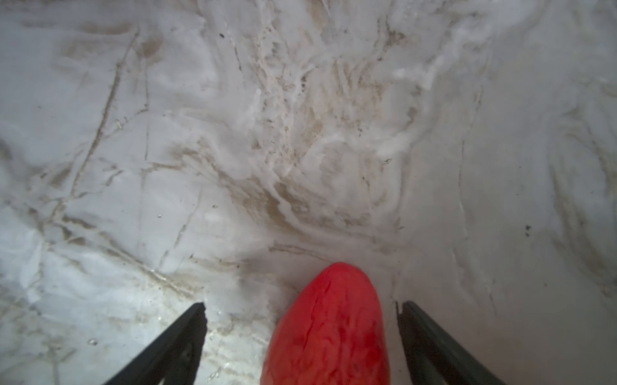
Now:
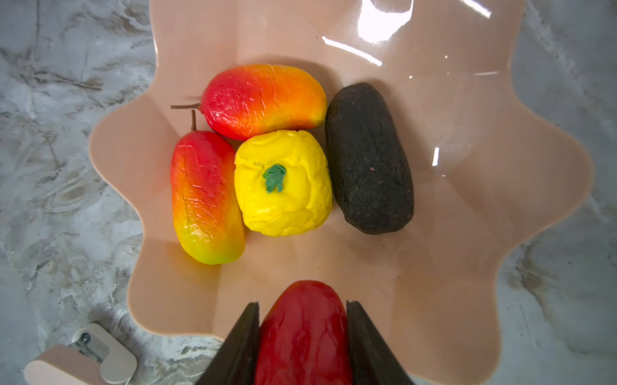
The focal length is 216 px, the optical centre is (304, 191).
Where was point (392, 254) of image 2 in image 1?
out of view
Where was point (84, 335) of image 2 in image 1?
out of view
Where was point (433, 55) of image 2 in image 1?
out of view
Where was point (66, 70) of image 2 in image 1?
[135, 239]
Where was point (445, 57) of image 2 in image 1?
out of view
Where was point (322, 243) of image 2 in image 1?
out of view
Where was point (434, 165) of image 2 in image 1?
out of view
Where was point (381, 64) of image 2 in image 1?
out of view
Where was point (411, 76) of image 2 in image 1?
out of view
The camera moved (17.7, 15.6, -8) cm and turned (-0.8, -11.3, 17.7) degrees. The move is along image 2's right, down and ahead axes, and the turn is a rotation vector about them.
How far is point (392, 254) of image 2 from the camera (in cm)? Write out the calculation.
Match in image 1: out of view, so can't triangulate
Depth ≈ 15.1 cm
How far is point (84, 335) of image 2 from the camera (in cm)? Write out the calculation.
Match in image 1: out of view, so can't triangulate
Depth ≈ 19.7 cm
